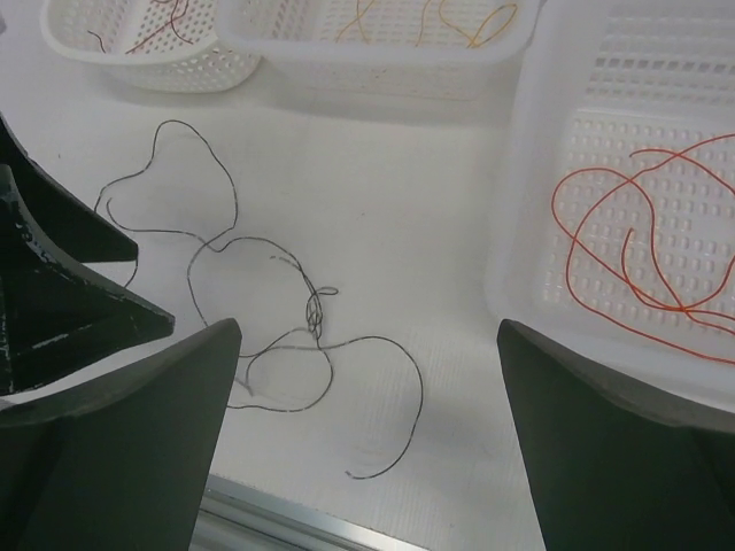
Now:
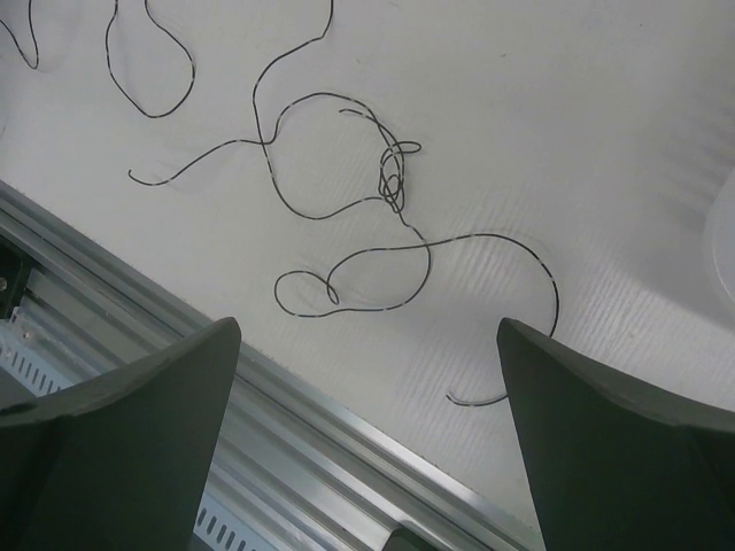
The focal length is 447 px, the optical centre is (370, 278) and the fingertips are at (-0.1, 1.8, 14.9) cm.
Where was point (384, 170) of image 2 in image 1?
[306, 308]
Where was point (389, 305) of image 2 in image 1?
[293, 408]
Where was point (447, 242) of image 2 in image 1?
[342, 346]
